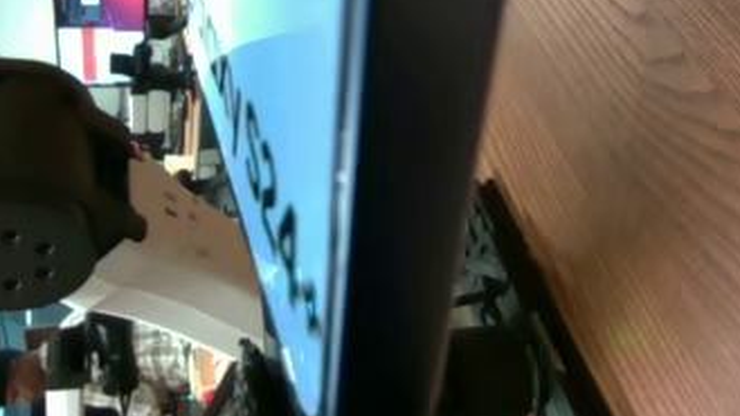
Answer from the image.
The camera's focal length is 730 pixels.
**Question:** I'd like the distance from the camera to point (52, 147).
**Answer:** ~10.9 in

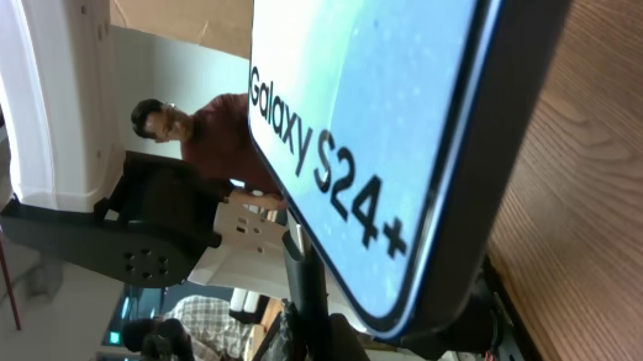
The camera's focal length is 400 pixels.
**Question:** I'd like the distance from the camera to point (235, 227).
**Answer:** ~12.3 in

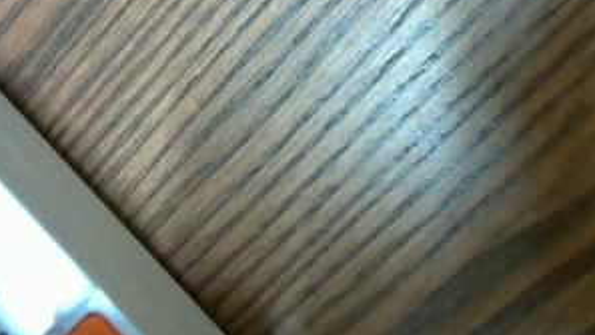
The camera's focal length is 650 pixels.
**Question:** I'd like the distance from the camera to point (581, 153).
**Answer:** ~3.9 in

